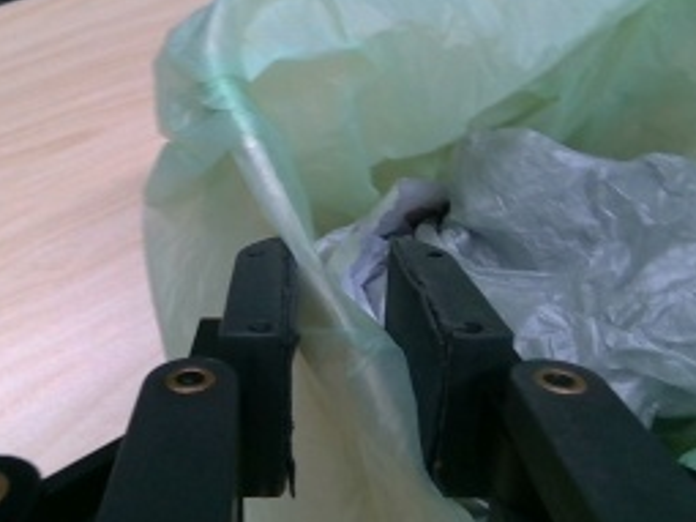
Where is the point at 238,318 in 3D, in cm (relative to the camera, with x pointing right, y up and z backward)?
(-1.4, -0.7, -7.6)

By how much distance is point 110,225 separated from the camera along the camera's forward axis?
262 mm

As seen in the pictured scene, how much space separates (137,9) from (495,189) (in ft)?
0.845

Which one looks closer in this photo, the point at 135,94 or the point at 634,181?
the point at 634,181

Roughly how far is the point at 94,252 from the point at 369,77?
0.162m

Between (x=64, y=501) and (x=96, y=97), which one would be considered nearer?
(x=64, y=501)

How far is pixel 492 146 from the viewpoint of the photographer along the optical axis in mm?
181

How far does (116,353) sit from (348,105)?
0.146m

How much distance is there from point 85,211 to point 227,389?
0.753 feet

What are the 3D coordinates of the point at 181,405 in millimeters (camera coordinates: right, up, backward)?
(-18, -16, -62)

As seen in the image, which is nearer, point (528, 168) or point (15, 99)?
point (528, 168)

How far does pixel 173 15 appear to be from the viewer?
33.2cm

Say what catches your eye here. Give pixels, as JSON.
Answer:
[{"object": "grey film", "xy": [612, 271]}]

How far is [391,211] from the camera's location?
19.0 cm

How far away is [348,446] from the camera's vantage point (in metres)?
0.087

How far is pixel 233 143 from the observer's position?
0.318ft

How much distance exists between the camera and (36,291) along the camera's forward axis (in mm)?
243

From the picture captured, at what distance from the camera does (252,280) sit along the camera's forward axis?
0.084m
